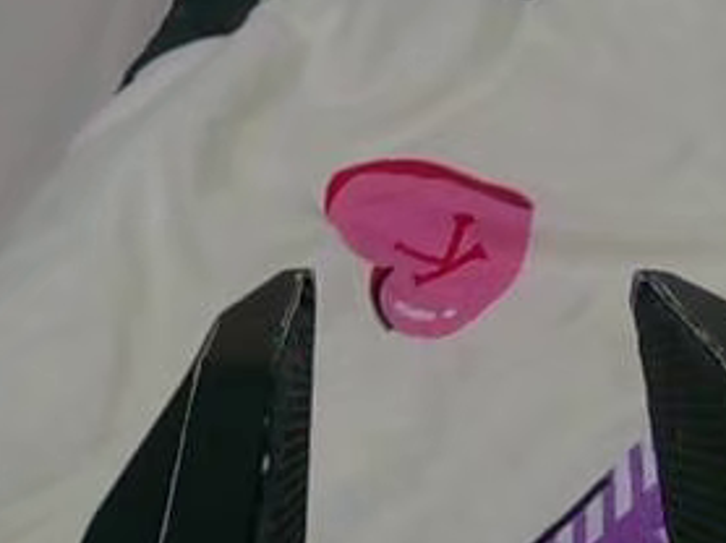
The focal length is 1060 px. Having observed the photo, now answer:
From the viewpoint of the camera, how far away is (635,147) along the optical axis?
0.388m

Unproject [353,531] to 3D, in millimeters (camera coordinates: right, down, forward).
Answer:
(-2, 72, 306)

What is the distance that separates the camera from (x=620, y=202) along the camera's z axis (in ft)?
1.229

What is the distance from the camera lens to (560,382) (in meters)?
0.336

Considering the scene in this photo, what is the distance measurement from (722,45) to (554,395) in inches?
6.80

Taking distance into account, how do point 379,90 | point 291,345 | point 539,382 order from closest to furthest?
point 291,345 → point 539,382 → point 379,90

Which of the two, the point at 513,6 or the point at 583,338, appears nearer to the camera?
the point at 583,338

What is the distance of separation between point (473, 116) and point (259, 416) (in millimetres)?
327

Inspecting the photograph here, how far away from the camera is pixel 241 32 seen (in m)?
0.434

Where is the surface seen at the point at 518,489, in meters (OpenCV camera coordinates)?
(0.045, 0.062, 0.313)

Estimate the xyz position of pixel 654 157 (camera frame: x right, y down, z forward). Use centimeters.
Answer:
(10.7, -4.2, 38.5)

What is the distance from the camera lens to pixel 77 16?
528 millimetres

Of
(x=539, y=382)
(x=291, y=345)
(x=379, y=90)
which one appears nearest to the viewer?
(x=291, y=345)

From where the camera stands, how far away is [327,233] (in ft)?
1.208

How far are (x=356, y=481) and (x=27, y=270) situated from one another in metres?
0.132

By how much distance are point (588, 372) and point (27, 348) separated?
0.577ft

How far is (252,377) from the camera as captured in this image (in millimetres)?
88

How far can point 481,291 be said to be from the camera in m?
0.357

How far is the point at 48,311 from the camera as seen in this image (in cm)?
34.7

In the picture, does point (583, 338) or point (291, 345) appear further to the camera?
point (583, 338)

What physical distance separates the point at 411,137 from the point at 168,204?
9.3 centimetres

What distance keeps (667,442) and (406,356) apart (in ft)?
0.794
